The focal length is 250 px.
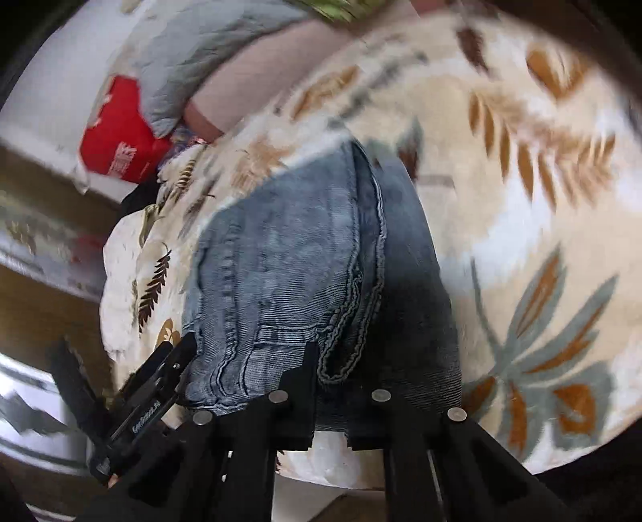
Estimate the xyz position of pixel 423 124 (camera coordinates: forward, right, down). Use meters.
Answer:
(0.168, 0.085, -0.136)

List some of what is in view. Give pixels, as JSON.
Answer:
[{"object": "jeans", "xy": [289, 261]}]

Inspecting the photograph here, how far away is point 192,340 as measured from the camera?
191mm

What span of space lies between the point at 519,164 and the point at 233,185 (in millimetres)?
380

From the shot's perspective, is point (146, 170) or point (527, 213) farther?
point (146, 170)

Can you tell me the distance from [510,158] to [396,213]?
10.5 cm

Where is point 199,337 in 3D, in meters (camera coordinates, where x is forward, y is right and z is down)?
(0.194, -0.110, 0.048)

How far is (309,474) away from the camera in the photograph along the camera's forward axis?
0.519ft

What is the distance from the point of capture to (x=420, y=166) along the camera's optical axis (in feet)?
0.563

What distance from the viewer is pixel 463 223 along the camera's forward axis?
5.43 inches

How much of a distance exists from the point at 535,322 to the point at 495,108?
0.176 metres

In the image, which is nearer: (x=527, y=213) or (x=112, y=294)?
(x=527, y=213)

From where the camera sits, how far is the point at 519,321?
0.105m

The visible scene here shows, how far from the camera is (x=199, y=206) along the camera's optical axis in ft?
1.372

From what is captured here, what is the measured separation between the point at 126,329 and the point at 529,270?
2.422 ft

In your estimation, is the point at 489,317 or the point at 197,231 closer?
the point at 489,317

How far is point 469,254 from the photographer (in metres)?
0.131

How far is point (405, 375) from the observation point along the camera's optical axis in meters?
0.114
